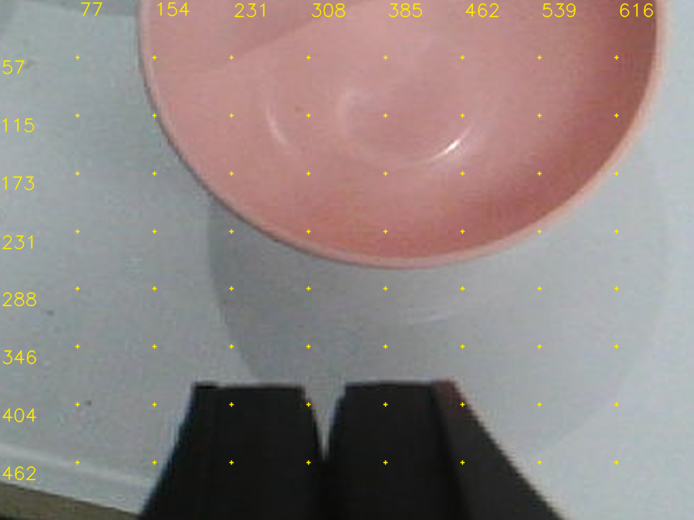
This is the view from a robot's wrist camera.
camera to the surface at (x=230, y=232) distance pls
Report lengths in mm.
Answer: About 316 mm.
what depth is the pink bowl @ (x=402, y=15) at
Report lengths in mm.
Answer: About 314 mm.
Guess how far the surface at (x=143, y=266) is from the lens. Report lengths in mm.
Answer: About 314 mm.
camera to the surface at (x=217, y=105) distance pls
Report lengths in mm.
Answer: About 288 mm.
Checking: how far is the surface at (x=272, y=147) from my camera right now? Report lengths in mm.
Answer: About 300 mm.
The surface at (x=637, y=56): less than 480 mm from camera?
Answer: Yes.
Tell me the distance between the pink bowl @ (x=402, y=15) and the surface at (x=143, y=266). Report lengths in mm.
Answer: About 109 mm.
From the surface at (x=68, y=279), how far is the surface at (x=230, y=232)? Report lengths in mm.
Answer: About 51 mm.
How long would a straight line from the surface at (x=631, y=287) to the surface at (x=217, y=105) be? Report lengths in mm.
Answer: About 131 mm.
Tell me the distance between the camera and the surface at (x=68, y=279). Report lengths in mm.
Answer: About 314 mm.
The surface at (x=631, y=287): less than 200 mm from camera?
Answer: No.
